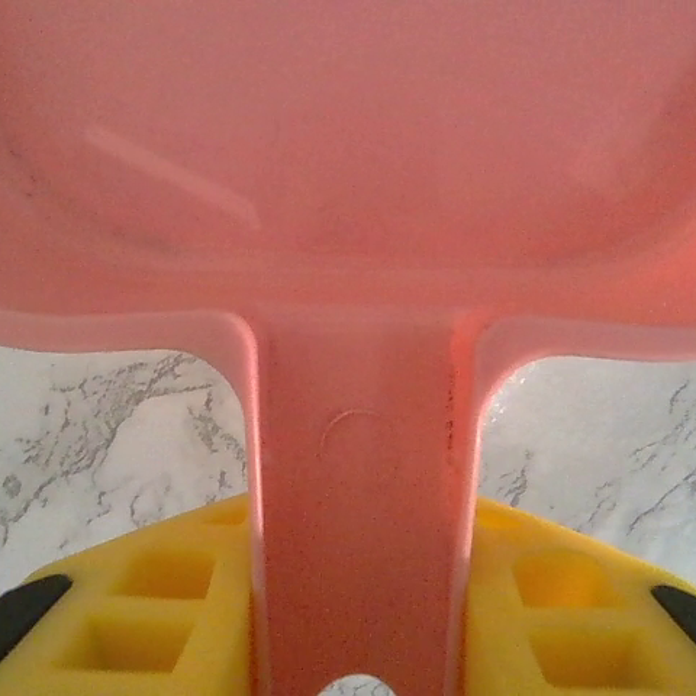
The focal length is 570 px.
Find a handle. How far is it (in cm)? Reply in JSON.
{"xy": [363, 438], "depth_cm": 6.5}
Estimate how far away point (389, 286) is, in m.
0.086
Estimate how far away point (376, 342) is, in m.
0.063
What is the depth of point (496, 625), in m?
0.063
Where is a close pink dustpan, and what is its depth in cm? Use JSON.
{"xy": [373, 206], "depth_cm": 9.1}
